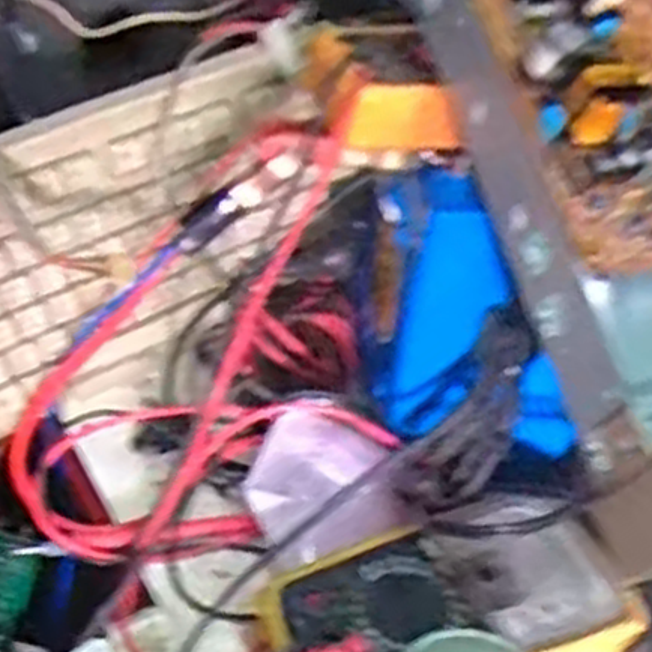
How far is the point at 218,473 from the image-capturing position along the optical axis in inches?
22.32

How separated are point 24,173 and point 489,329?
0.777 ft

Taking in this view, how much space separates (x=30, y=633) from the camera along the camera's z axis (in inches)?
25.83

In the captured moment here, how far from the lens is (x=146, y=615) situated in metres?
0.501

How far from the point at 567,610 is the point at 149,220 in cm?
29.6

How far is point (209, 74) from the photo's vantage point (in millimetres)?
587

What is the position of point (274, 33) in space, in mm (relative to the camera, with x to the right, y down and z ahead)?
(-29, -153, 610)

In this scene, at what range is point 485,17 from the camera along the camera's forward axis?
0.480 meters

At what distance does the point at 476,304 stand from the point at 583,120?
4.28 inches

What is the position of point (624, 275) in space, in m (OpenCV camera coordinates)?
(0.117, -0.018, 0.447)

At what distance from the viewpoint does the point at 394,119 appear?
48.8 centimetres

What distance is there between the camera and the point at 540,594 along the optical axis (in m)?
0.486

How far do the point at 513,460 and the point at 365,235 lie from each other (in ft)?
0.502

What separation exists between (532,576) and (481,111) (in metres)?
0.203

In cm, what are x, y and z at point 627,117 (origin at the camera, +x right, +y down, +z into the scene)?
(11.9, -8.0, 46.1)

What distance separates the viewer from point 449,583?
49.2cm

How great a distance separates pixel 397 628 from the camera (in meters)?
0.475
